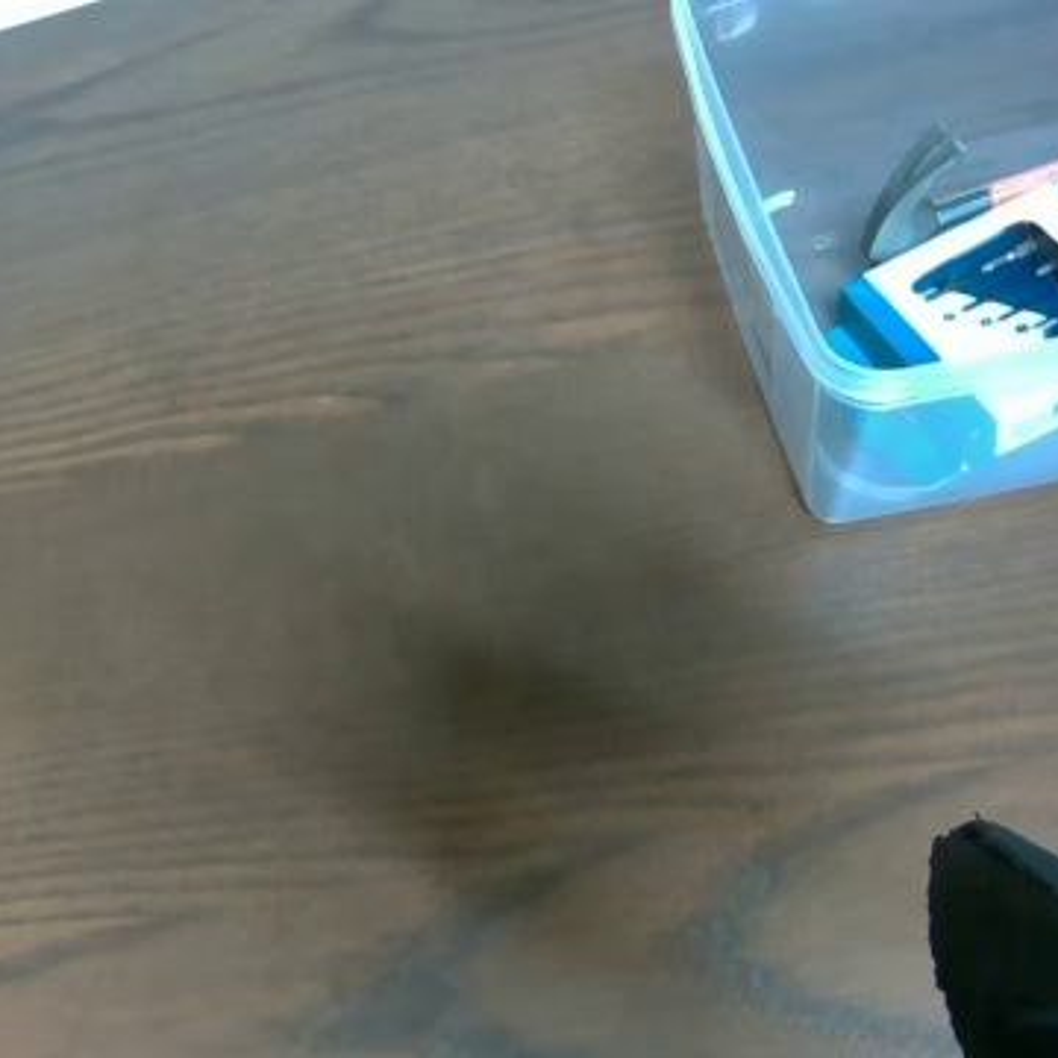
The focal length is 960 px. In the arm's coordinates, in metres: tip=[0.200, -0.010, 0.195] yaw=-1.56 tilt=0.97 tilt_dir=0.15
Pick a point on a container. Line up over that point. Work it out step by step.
Container: pixel (827, 77)
Spot straight below the gripper: (597, 987)
Gap right in the image ≈ 0.121 m
Gap up in the image ≈ 0.359 m
Image right, in the arm's axes = (cos(yaw), sin(yaw)) = (cos(-1.56), sin(-1.56)) = (0.011, -1.000)
Image up, in the arm's axes = (-sin(yaw), cos(yaw)) = (1.000, 0.011)
Move = gap right · image right + gap up · image up = 0.121 · (0.011, -1.000) + 0.359 · (1.000, 0.011) = (0.360, -0.117) m
Target = tip + move = (0.200, -0.010) + (0.360, -0.117) = (0.560, -0.127) m
Length of the move = √(0.360² + (-0.117)²) = 0.379 m
Already lined up (within 0.02 m)? 0.379 ≥ 0.02, so no
